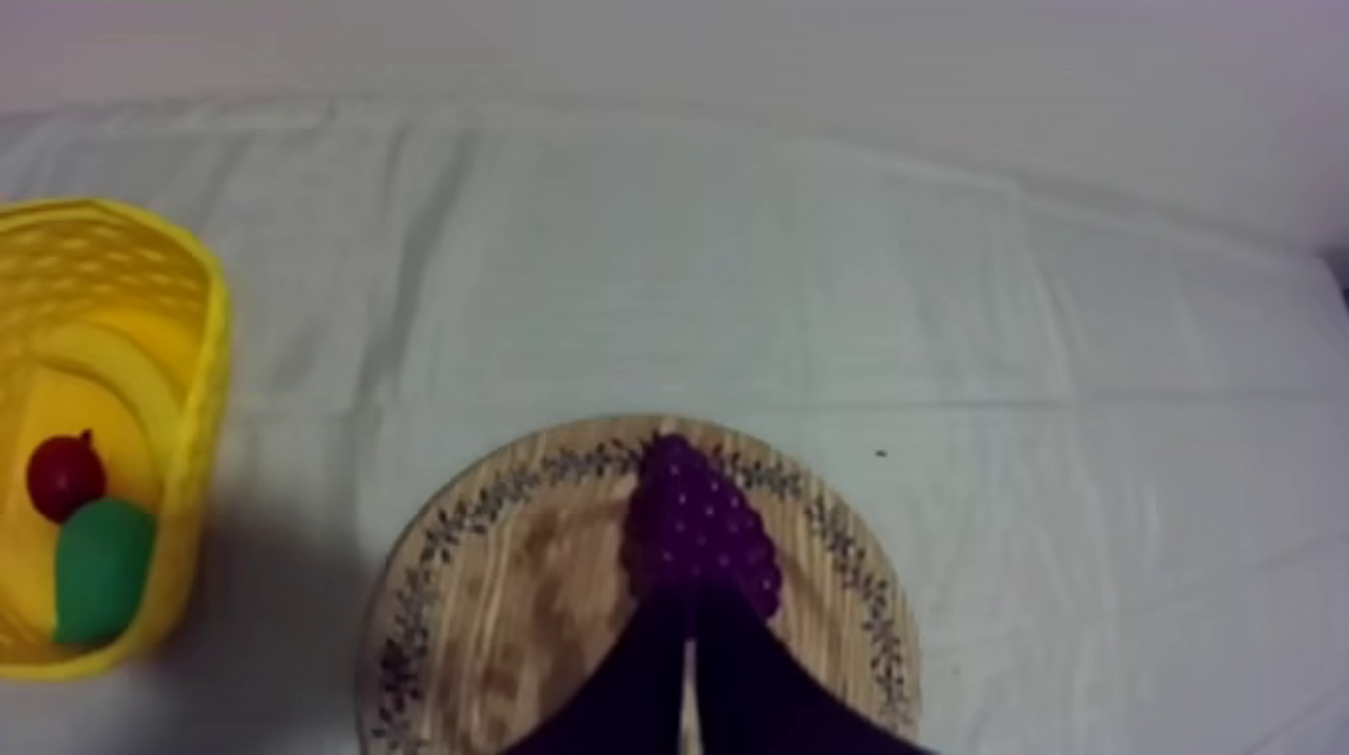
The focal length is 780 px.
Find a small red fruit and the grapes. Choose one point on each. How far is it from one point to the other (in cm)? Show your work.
Small red fruit: pixel (65, 472), depth ≈ 34.2 cm
Grapes: pixel (695, 527), depth ≈ 46.4 cm
Difference in the image plane ≈ 36.4 cm
Depth difference = 46.4 − 34.2 = 12.2 cm
Distance = √(difference in the image plane² + depth difference²) = √(36.4² + 12.2²) = 38.4 cm
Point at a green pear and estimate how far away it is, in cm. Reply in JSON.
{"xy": [103, 567], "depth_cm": 31.4}
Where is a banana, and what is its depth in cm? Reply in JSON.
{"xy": [93, 372], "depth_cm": 37.7}
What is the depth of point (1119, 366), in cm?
60.8
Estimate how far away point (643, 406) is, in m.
0.503
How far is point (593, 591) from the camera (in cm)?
45.6
